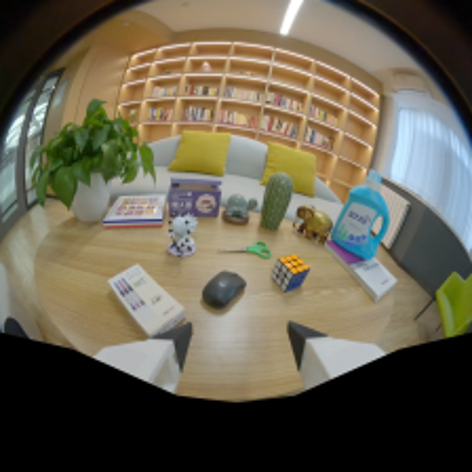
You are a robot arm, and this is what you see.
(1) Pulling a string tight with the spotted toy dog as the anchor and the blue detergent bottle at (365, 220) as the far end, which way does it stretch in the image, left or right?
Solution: right
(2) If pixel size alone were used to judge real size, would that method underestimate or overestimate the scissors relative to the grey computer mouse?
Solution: underestimate
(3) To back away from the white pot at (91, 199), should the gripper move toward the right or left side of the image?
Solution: right
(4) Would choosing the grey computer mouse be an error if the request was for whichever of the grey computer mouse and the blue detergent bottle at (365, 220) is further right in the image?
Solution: yes
